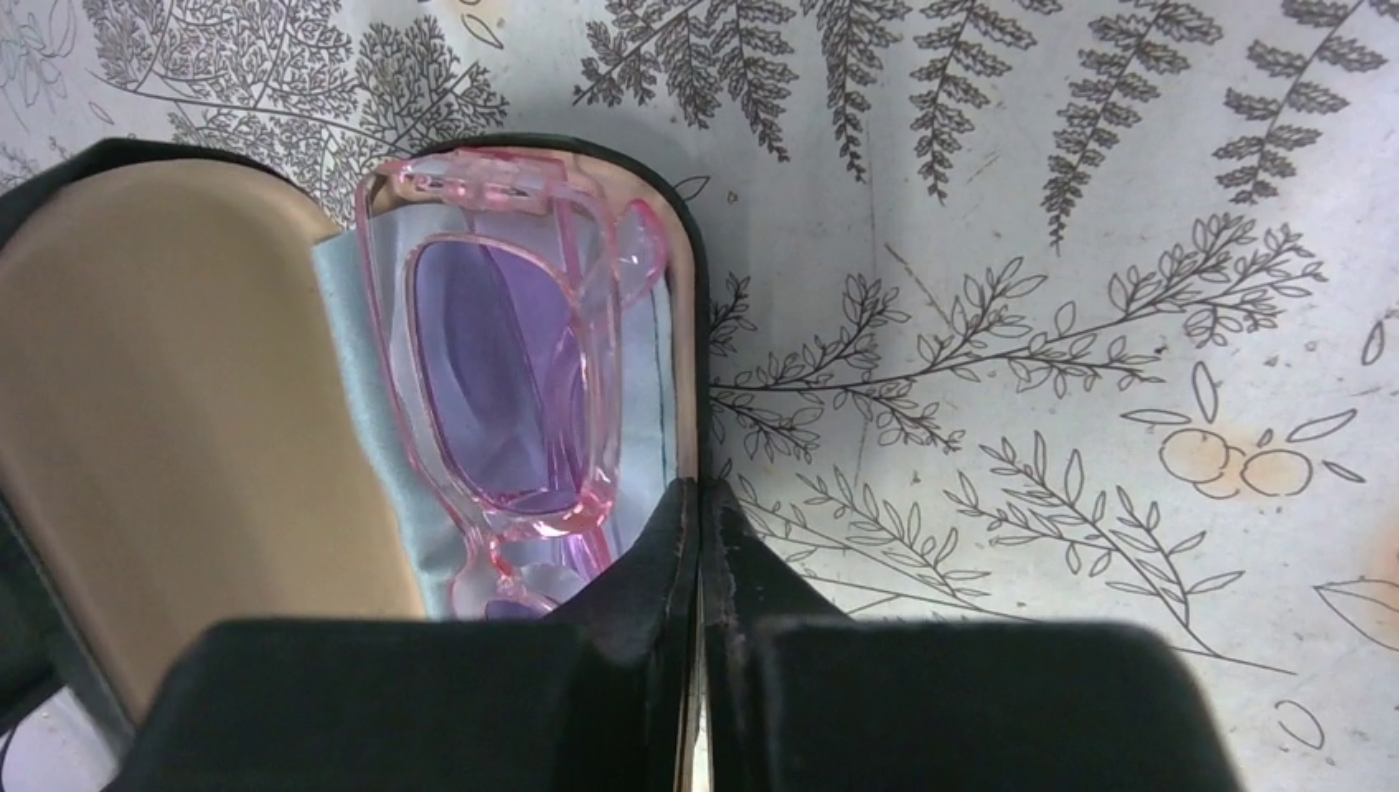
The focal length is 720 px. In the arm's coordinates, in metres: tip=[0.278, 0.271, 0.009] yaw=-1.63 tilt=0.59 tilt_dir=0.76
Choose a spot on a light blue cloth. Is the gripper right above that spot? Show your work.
Light blue cloth: pixel (429, 535)
Where the gripper would land: (711, 481)
Offset right in the picture ≈ -0.042 m
Offset up in the picture ≈ 0.000 m
Picture right, in the arm's axes = (cos(yaw), sin(yaw)) = (cos(-1.63), sin(-1.63)) = (-0.059, -0.998)
Picture up, in the arm's axes = (-sin(yaw), cos(yaw)) = (0.998, -0.059)
Move = offset right · picture right + offset up · picture up = -0.042 · (-0.059, -0.998) + 0.000 · (0.998, -0.059) = (0.002, 0.042) m
Target = tip + move = (0.278, 0.271) + (0.002, 0.042) = (0.280, 0.313) m
Distance to move = √(0.002² + 0.042²) = 0.042 m
Lined up (within 0.02 m)? 0.042 ≥ 0.02, so no
